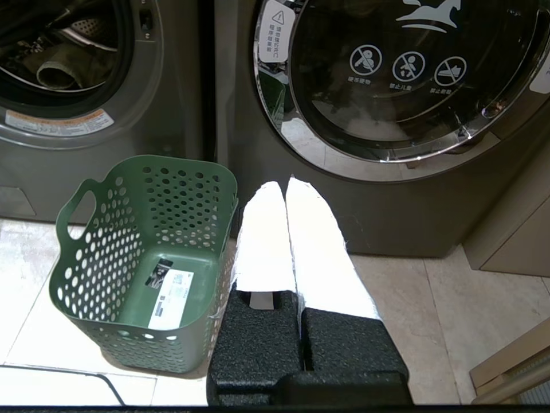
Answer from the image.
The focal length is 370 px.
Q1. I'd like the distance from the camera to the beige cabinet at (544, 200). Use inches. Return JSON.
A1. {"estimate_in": 33.6}

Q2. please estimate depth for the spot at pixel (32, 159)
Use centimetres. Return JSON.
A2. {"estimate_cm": 82.3}

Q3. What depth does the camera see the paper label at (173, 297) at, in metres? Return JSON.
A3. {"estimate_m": 0.906}

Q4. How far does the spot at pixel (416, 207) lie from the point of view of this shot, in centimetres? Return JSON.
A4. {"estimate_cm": 89.8}

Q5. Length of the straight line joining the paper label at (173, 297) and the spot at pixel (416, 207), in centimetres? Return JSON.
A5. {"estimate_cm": 62.7}

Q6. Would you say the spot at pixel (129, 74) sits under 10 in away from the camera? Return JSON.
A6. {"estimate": false}

